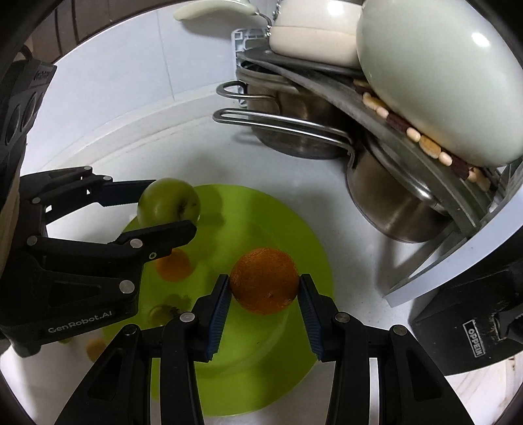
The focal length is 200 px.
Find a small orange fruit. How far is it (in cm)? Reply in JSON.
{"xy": [264, 282], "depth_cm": 10.2}
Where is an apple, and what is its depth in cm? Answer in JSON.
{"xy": [169, 199], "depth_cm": 12.2}
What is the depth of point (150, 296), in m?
0.159
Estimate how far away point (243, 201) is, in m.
0.204
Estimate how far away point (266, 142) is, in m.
0.277
